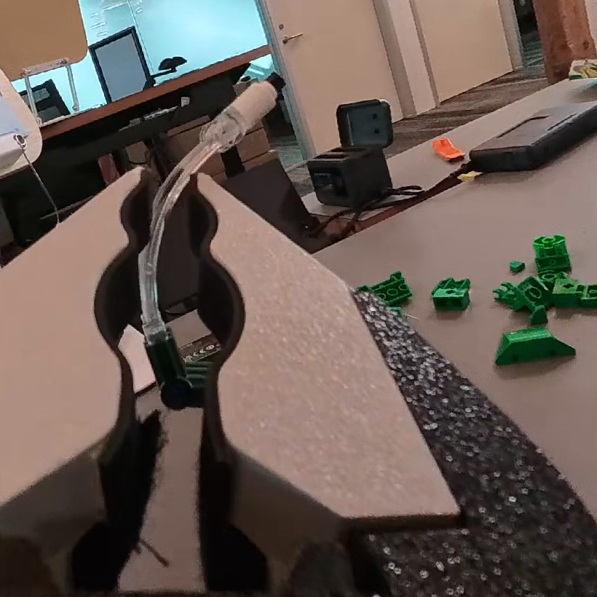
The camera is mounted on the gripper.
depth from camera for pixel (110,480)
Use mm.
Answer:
The depth is 71 mm.
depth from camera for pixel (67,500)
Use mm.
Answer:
The depth is 66 mm.
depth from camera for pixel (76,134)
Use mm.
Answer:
The depth is 1593 mm.
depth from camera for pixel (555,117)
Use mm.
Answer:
The depth is 588 mm.
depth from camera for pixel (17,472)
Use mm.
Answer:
The depth is 64 mm.
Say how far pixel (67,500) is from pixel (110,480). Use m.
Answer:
It comes to 0.006 m.
